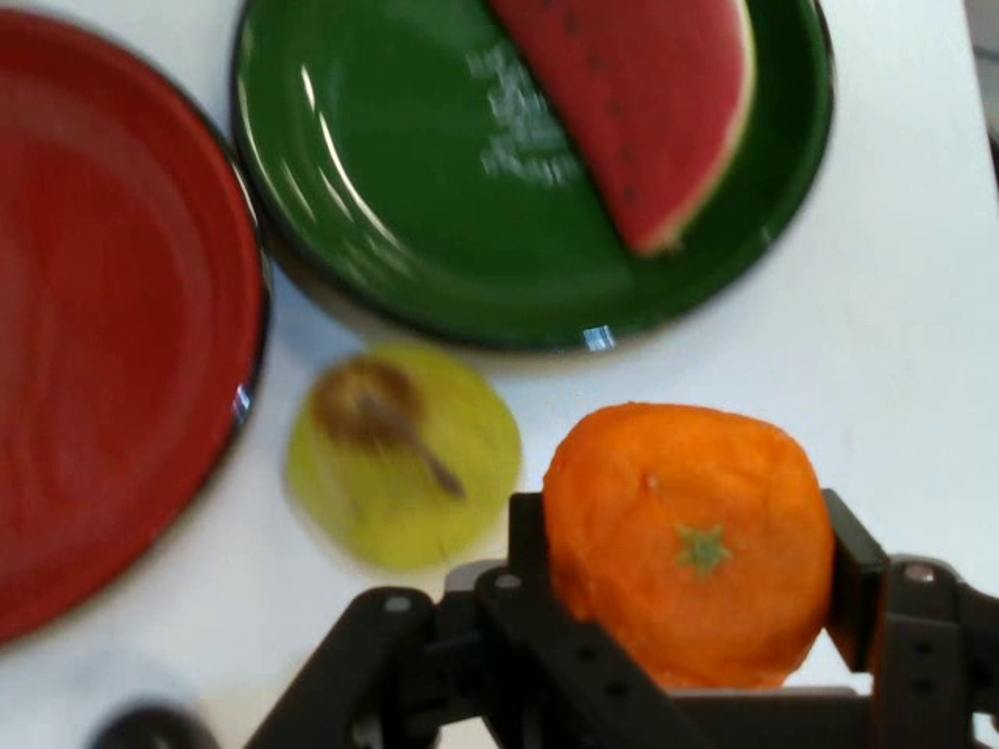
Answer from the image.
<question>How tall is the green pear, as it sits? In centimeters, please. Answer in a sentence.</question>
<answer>Its top is 9.1 cm up.</answer>
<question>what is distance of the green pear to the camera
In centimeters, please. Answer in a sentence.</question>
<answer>It's roughly 26.6 cm from the lens.</answer>
